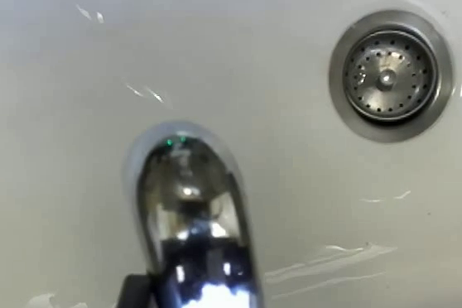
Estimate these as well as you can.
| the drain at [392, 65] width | 10.8 cm. |
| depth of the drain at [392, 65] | 51.9 cm. |
